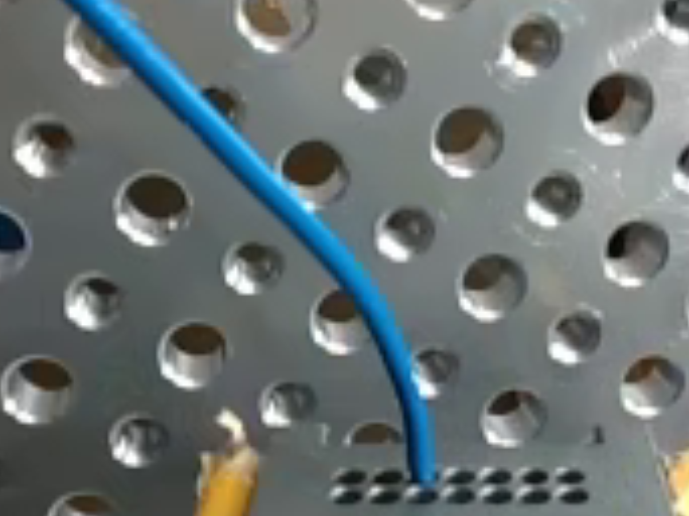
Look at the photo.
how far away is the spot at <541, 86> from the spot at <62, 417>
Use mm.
~75 millimeters

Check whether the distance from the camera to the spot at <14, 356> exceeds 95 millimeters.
yes

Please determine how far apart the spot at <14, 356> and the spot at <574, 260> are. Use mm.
~74 millimeters

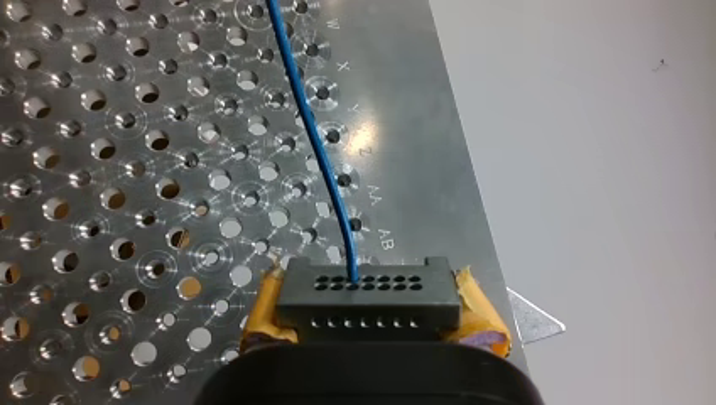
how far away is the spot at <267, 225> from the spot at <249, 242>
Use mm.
~10 millimeters

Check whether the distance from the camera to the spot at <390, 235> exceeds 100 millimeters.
yes

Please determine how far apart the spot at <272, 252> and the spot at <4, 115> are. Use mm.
~113 millimeters

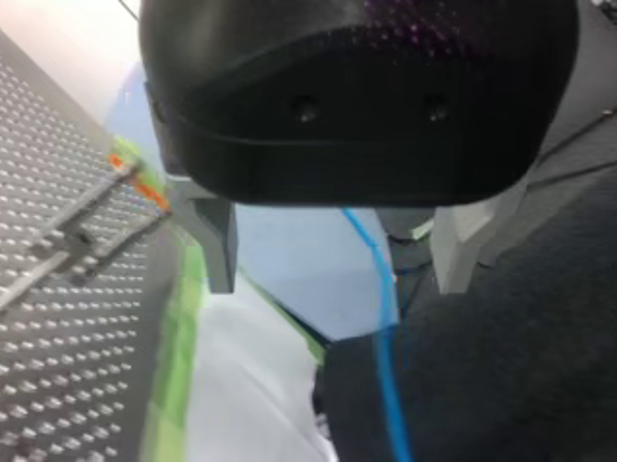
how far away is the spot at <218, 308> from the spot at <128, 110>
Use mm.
~358 millimeters

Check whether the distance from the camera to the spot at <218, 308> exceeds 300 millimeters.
yes

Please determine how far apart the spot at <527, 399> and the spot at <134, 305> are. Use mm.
~460 millimeters

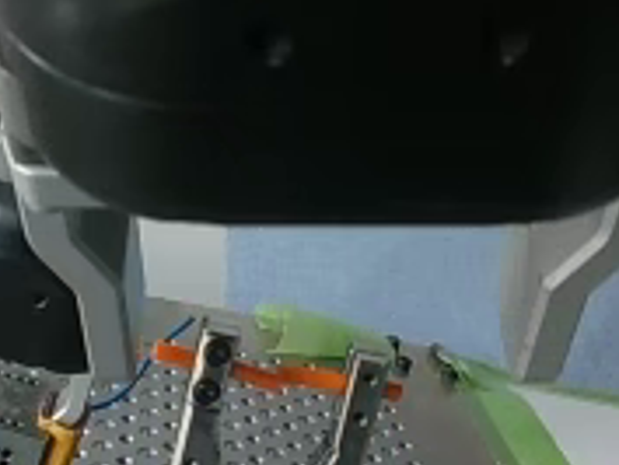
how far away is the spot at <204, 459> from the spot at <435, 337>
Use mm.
~576 millimeters

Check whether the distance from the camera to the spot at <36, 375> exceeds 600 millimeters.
no

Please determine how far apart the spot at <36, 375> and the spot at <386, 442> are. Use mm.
~239 millimeters

